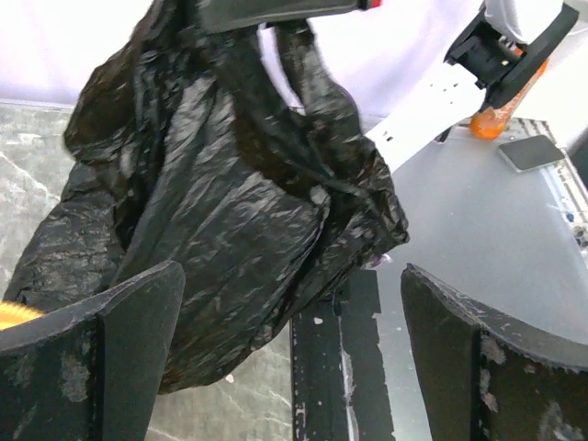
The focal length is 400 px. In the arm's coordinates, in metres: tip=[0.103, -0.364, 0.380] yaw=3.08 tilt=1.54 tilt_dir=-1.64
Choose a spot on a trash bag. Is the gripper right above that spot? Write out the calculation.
Trash bag: at (235, 186)
Where the gripper would land: (250, 434)
Error right in the picture: about -0.030 m
Error up in the picture: about 0.081 m
Picture right, in the arm's axes = (cos(yaw), sin(yaw)) = (cos(3.08), sin(3.08)) = (-0.998, 0.062)
Picture up, in the arm's axes = (-sin(yaw), cos(yaw)) = (-0.062, -0.998)
Move = error right * picture right + error up * picture up = -0.030 * (-0.998, 0.062) + 0.081 * (-0.062, -0.998) = (0.025, -0.083) m
New position = tip + move = (0.103, -0.364) + (0.025, -0.083) = (0.128, -0.447) m
Distance to move = sqrt(0.025^2 + (-0.083)^2) = 0.087 m
Lined up (within 0.02 m)? 0.087 >= 0.02, so no
